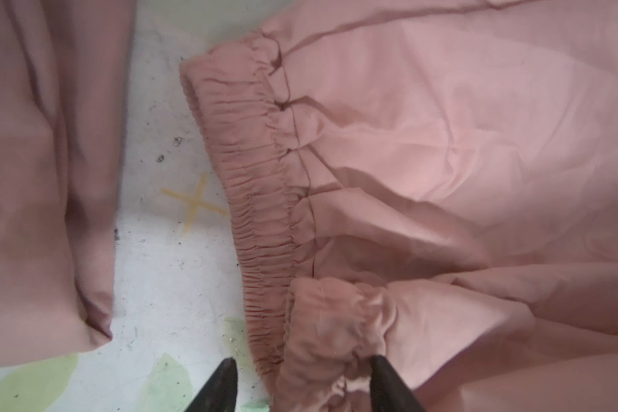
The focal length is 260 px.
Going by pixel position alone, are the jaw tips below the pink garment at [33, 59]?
yes

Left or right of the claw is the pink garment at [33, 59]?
left

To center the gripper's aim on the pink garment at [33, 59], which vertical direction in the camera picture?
up

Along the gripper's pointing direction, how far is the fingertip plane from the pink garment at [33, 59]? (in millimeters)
46 mm

